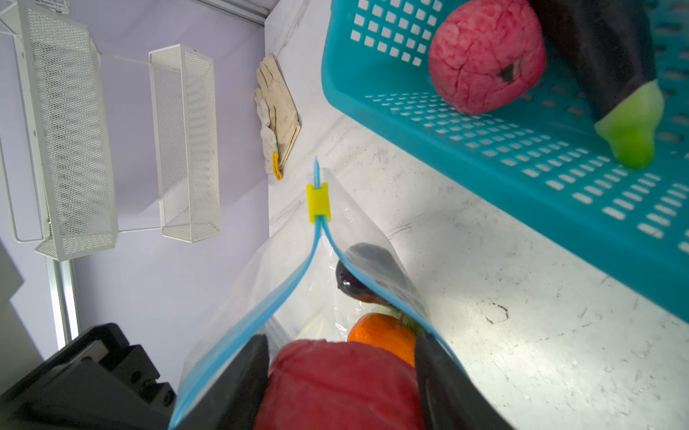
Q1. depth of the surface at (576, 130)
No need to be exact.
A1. I'd say 16 cm.

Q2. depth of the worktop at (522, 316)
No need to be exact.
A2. I'd say 20 cm.

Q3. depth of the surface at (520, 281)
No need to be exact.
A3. I'd say 19 cm.

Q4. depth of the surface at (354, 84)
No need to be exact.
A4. I'd say 21 cm.

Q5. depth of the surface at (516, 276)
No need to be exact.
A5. I'd say 20 cm.

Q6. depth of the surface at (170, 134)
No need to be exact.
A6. I'd say 52 cm.

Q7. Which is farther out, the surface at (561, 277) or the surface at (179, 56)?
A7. My answer is the surface at (179, 56).

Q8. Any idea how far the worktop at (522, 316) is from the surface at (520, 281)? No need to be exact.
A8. About 3 cm.

